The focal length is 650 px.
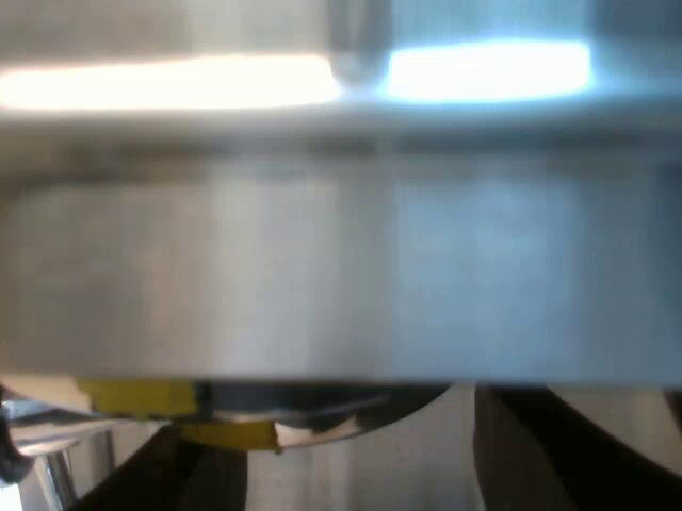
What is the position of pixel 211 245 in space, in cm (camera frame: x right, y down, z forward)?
(-1.7, -0.3, 7.8)

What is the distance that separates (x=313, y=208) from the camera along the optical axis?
0.08 m

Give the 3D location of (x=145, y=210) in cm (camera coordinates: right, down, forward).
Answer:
(-2.4, -0.7, 7.8)

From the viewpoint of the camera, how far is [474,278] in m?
0.08

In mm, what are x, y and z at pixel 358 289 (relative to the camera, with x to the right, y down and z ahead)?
(1, 3, 78)

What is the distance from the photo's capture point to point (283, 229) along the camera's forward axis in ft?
0.25

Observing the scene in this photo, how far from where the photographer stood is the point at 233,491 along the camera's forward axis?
0.10 m

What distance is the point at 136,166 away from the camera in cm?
7.7

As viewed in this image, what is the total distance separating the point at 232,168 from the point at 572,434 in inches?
2.20

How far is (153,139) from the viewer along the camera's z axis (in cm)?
7.7

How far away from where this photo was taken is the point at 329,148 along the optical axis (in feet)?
0.25

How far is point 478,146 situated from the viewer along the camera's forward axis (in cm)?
7.5

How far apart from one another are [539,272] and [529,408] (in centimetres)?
2.7

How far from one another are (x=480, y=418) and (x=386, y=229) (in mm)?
49

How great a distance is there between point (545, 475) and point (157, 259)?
56mm

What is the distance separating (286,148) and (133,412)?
0.131 ft

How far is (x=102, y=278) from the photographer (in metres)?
0.08

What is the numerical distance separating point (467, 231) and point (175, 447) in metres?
0.05
